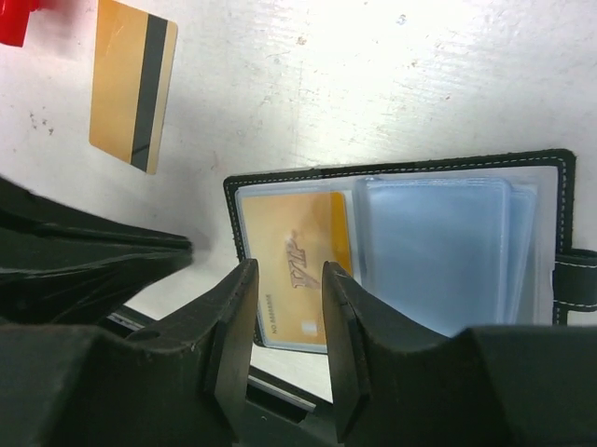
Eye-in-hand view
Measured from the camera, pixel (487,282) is 15.4 cm away.
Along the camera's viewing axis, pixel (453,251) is 15.6 cm out.
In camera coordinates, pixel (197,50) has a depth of 18.5 cm.
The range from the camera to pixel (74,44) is 21.3 cm.
